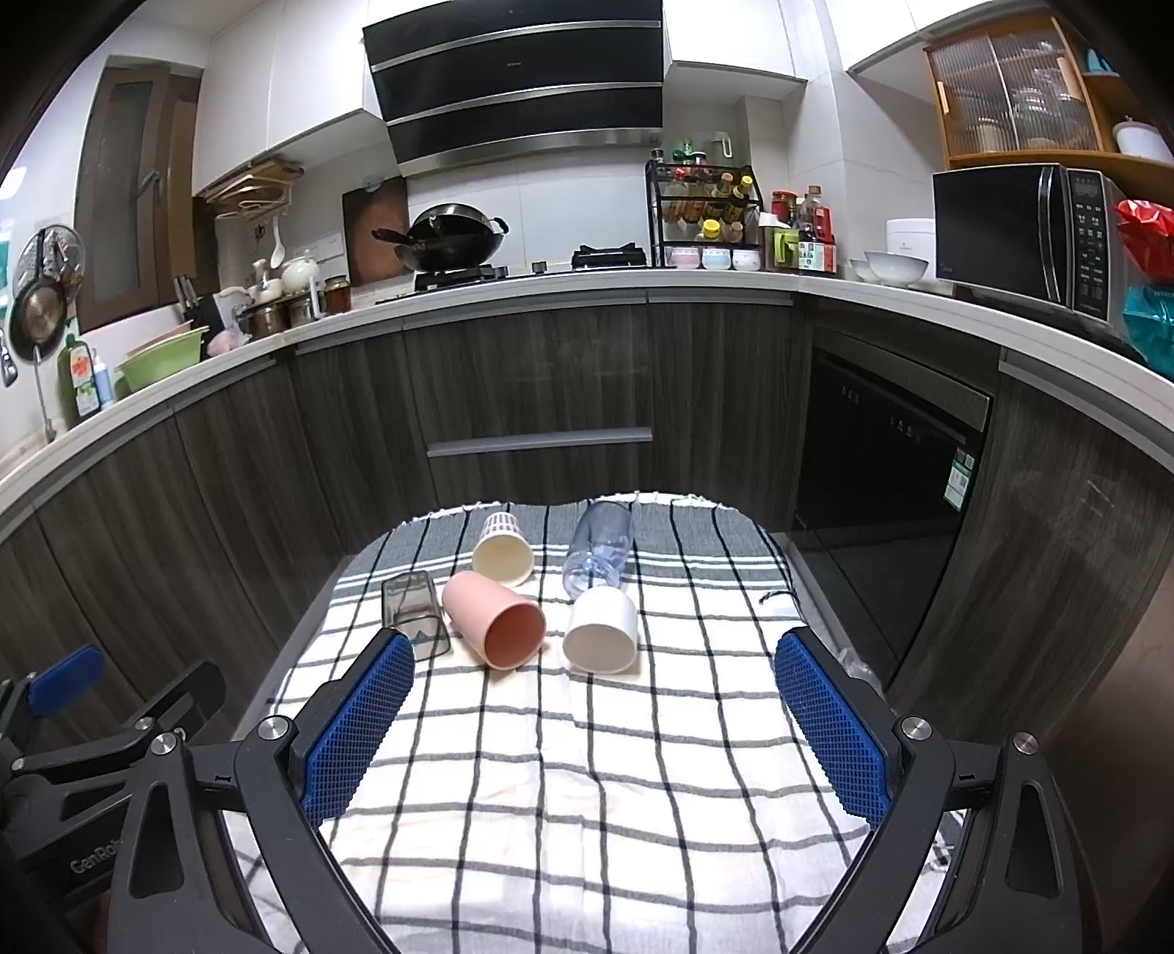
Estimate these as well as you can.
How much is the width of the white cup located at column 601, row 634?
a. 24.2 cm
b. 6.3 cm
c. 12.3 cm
b. 6.3 cm
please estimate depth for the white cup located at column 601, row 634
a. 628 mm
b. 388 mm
b. 388 mm
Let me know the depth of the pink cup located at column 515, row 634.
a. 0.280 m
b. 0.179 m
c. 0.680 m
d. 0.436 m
d. 0.436 m
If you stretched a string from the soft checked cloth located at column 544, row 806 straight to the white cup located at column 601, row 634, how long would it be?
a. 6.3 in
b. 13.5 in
a. 6.3 in
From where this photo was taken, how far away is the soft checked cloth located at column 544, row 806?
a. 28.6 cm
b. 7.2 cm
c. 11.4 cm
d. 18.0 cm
a. 28.6 cm
